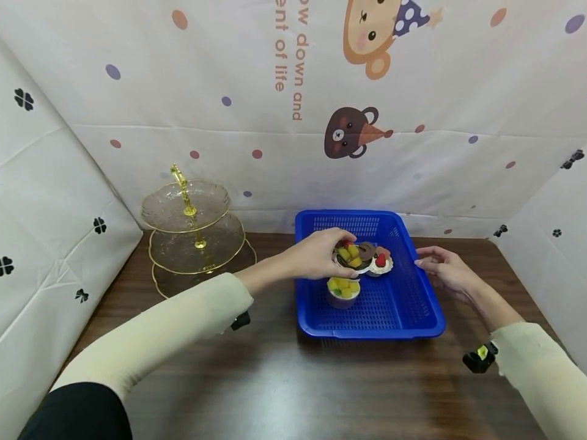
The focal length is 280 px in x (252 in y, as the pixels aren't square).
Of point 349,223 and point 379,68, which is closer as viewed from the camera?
point 379,68

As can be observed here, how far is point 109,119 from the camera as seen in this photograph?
1.599 feet

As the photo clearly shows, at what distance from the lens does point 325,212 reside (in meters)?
0.713

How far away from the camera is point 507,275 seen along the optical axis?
0.703 metres

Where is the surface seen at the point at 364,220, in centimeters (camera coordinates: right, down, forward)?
(18.6, 0.2, 74.3)

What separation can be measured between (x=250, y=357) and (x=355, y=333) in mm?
219

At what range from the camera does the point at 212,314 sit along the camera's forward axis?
0.361 m

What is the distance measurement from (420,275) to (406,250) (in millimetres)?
74

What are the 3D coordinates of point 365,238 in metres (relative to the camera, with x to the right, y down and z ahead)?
(0.191, 0.056, 0.754)

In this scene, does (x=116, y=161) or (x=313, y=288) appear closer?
(x=116, y=161)

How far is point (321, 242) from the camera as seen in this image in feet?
1.503

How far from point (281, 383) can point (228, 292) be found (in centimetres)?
27.7

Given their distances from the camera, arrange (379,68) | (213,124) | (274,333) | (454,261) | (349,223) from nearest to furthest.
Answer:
1. (379,68)
2. (213,124)
3. (454,261)
4. (274,333)
5. (349,223)

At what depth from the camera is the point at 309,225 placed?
0.717 metres

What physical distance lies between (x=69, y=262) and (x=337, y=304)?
21.13 inches

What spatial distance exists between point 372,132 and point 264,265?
0.327 m

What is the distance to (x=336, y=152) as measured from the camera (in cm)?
54.8

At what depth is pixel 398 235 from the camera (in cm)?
68.3

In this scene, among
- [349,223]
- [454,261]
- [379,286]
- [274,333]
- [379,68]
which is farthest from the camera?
[349,223]

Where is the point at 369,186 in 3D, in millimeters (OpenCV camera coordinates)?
(174, -85, 641)

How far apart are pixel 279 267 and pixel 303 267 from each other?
0.038 meters

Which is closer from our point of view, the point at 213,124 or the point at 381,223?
the point at 213,124

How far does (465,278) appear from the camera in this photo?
0.511 m
